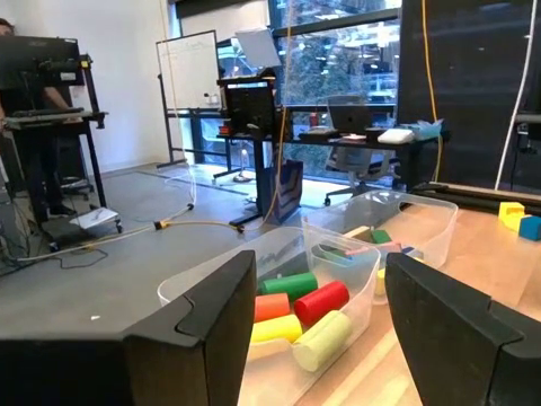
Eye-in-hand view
vertical error from the gripper axis to the orange cylinder located at (x=272, y=303), wrist view (inches) = down 7
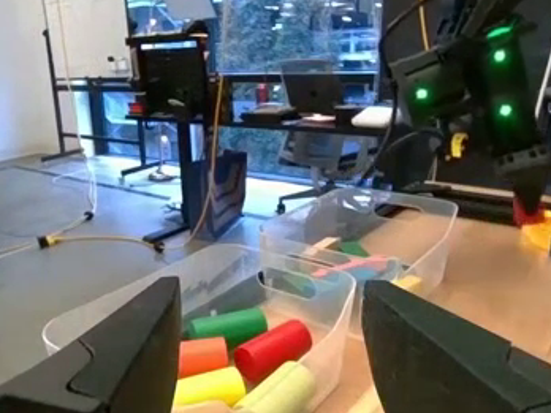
vertical error from the gripper axis to the orange cylinder located at (x=203, y=358), wrist view (inches) = down 7
